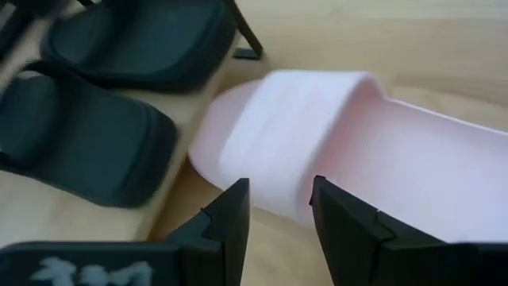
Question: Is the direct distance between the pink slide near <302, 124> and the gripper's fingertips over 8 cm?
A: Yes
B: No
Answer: B: No

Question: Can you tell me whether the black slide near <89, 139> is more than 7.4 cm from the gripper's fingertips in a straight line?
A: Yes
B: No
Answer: A: Yes

